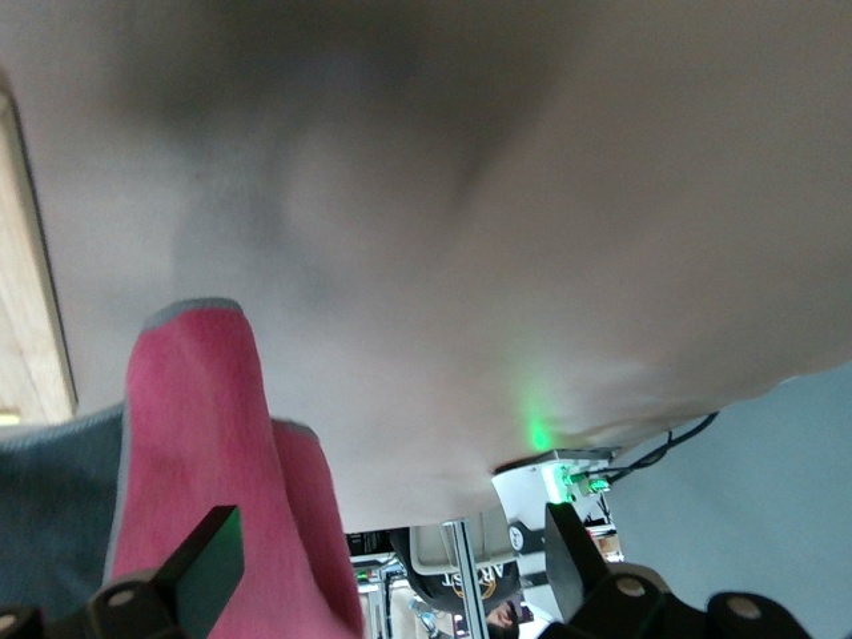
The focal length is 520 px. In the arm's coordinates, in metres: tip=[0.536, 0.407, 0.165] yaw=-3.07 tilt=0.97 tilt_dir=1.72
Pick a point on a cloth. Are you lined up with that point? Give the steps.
Cloth: pixel (203, 451)
Where the gripper would land if lowered straight down: (365, 195)
Error right in the image ≈ -0.072 m
Error up in the image ≈ -0.023 m
Image right, in the arm's axes = (cos(yaw), sin(yaw)) = (cos(-3.07), sin(-3.07)) = (-0.997, -0.072)
Image up, in the arm's axes = (-sin(yaw), cos(yaw)) = (0.072, -0.997)
Move = error right × image right + error up × image up = -0.072 × (-0.997, -0.072) + (-0.023) × (0.072, -0.997) = (0.070, 0.028) m
Target = tip + move = (0.536, 0.407) + (0.070, 0.028) = (0.606, 0.435) m
Distance to move = √(0.070² + 0.028²) = 0.075 m
Lined up (within 0.02 m)? 0.075 ≥ 0.02, so no
